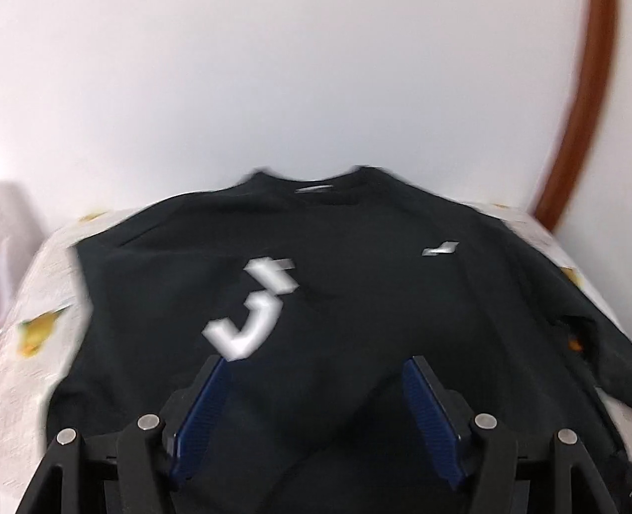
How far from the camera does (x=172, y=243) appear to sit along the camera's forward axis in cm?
33.1

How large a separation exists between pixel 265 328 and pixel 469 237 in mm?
334

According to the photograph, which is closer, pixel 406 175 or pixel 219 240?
pixel 219 240

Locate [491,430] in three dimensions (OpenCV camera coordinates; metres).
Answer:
(0.047, 0.045, 0.062)

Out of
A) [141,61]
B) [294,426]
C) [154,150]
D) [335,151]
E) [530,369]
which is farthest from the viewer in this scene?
[335,151]

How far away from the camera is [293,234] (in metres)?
0.38

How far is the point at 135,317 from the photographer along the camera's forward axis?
246 millimetres

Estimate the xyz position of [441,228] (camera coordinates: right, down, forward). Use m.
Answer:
(0.189, -0.045, 0.433)

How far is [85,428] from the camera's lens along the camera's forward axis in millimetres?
167

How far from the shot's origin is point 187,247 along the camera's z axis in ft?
1.07

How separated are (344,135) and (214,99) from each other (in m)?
0.20

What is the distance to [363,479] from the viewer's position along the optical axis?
0.17m

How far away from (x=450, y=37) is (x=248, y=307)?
19.51 inches

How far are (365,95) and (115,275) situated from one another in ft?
1.35

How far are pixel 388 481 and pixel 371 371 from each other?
98mm

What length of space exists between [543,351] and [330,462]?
0.861 feet

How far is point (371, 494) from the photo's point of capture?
0.16 m

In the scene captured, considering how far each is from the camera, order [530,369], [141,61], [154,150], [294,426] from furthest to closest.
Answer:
[154,150] → [141,61] → [530,369] → [294,426]

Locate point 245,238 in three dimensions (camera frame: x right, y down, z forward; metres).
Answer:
(-0.084, -0.023, 0.358)

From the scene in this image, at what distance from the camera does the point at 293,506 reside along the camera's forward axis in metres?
0.15

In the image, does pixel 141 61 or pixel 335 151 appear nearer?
pixel 141 61

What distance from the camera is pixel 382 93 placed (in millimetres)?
413
